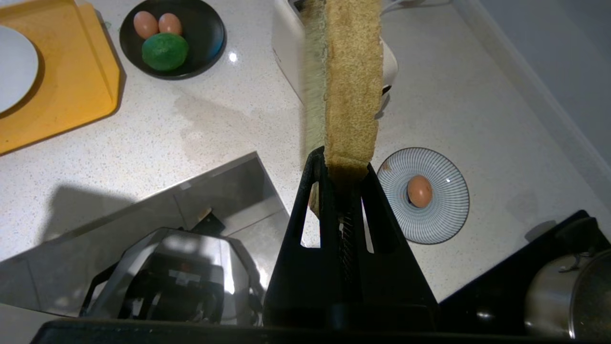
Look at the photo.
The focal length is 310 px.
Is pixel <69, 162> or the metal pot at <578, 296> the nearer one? the metal pot at <578, 296>
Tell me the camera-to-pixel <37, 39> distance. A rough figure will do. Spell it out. five hundred ninety-eight millimetres
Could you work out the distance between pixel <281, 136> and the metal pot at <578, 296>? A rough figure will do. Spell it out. five hundred thirty-one millimetres
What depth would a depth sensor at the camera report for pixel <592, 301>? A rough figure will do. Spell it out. four hundred fifty-two millimetres
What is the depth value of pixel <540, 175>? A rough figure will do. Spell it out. six hundred thirty-four millimetres
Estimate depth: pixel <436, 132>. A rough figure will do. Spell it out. six hundred thirty-seven millimetres
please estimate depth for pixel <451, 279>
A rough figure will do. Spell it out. five hundred forty-nine millimetres
